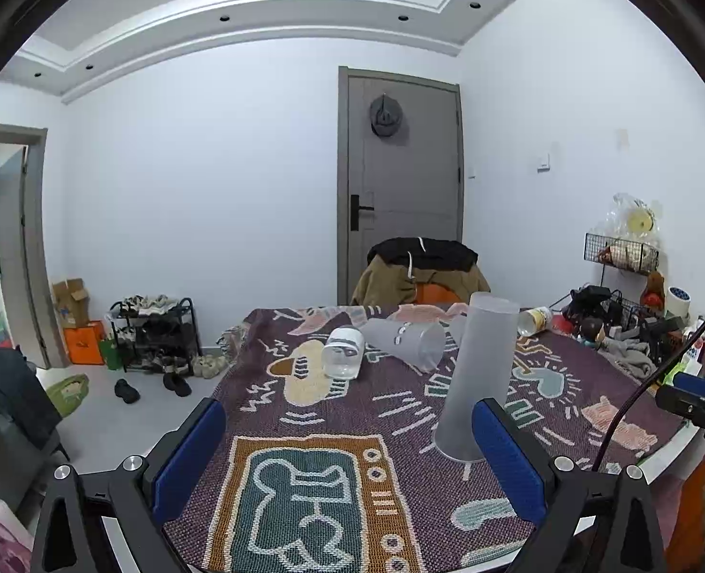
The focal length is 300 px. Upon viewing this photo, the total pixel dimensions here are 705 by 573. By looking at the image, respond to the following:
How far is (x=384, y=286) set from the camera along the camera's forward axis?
127.5cm

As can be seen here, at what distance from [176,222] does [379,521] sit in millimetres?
2043

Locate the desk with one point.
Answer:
(671,453)

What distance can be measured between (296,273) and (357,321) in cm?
131.7

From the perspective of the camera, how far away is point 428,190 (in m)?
1.92

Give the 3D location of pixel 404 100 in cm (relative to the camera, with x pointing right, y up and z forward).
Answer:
(35.6, 129.3, 172.9)

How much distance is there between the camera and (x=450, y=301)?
4.215 feet

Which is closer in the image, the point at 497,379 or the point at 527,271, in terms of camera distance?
the point at 497,379

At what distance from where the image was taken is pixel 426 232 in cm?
198.8

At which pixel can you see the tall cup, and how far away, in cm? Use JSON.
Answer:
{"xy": [476, 379], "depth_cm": 26.7}

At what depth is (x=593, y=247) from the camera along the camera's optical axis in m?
0.77

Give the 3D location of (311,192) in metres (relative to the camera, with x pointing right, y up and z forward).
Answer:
(-0.259, 0.603, 1.820)

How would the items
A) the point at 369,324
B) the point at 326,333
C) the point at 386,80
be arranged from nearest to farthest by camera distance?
the point at 369,324
the point at 326,333
the point at 386,80

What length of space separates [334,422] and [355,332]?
0.18 metres

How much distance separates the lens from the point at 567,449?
0.26 m

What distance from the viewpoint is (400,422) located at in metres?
0.36

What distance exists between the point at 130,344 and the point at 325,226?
161.5 cm

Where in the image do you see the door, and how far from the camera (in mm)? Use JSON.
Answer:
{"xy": [409, 182], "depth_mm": 1884}

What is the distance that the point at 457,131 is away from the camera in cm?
183.0

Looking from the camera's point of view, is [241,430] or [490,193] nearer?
[241,430]
